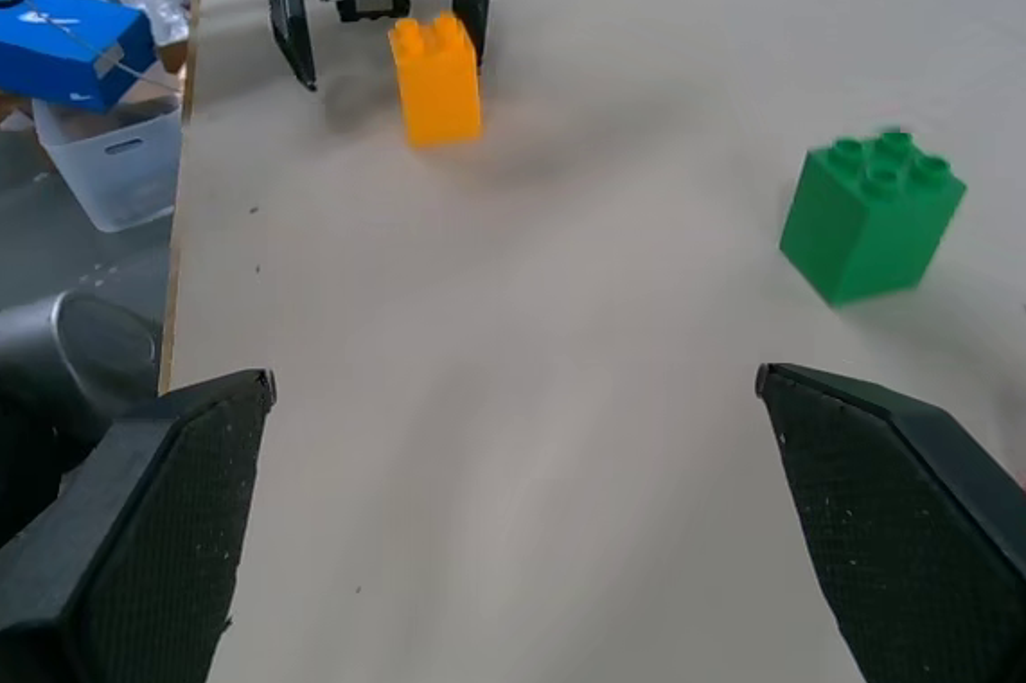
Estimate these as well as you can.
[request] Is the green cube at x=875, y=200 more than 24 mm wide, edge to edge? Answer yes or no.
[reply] yes
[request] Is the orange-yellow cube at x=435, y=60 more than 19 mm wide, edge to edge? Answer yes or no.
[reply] yes
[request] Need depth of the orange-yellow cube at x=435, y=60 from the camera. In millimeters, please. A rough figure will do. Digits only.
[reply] 264
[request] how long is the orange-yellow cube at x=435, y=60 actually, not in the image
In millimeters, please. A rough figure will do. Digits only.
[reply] 43
